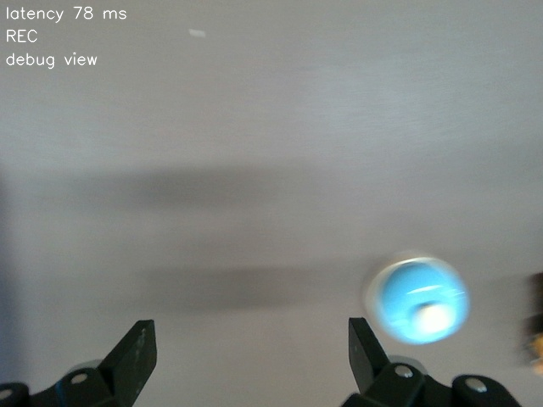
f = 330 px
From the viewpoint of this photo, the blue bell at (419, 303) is 21 cm away.
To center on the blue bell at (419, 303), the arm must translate right.
